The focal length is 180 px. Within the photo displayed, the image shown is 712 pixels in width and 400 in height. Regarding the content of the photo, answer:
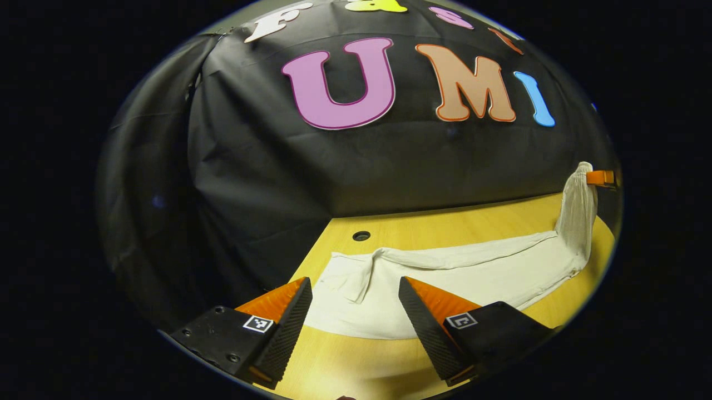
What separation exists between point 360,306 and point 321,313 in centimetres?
7.1

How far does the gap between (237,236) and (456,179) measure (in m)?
0.781

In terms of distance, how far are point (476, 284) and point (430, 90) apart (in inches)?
19.85

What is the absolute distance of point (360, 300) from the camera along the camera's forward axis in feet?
0.887

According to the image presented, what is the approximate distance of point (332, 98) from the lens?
382 millimetres

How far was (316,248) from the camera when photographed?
19.12 inches

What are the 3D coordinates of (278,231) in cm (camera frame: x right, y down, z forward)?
(-27.7, 11.6, 59.7)

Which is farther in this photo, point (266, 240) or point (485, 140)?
point (266, 240)

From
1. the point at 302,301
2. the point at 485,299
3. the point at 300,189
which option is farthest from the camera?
the point at 300,189

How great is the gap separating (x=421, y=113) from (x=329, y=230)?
1.585 ft

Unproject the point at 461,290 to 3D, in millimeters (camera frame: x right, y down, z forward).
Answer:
(184, 169, 232)

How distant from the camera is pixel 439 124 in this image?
0.385 m

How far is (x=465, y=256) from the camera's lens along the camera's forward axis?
0.311 meters

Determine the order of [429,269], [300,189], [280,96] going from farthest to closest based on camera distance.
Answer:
1. [300,189]
2. [280,96]
3. [429,269]

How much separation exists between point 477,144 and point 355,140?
354 mm

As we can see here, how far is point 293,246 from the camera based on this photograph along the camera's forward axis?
0.636 m

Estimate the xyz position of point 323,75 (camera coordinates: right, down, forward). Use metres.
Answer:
(-0.084, -0.384, 0.348)

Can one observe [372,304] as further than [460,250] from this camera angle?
No

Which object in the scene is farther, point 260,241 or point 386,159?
point 260,241

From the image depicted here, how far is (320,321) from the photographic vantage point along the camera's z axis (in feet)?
0.770

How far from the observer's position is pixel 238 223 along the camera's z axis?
54.1 centimetres

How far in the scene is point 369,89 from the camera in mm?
356

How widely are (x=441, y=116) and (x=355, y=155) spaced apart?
0.865 feet
